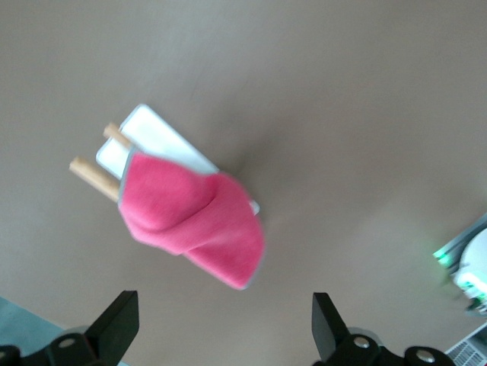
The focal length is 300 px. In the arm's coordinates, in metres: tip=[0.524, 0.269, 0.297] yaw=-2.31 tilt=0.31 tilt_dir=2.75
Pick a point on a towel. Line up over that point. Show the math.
Towel: pixel (185, 213)
Where the gripper would land: (216, 155)
Error right in the image ≈ -0.040 m
Error up in the image ≈ -0.029 m
Image right, in the arm's axes = (cos(yaw), sin(yaw)) = (cos(-2.31), sin(-2.31)) = (-0.674, -0.739)
Image up, in the arm's axes = (-sin(yaw), cos(yaw)) = (0.739, -0.674)
Move = error right × image right + error up × image up = -0.040 × (-0.674, -0.739) + (-0.029) × (0.739, -0.674) = (0.006, 0.049) m
Target = tip + move = (0.524, 0.269) + (0.006, 0.049) = (0.530, 0.318) m
Length of the move = √(0.006² + 0.049²) = 0.049 m
Lined up already (within 0.02 m)? 0.049 ≥ 0.02, so no
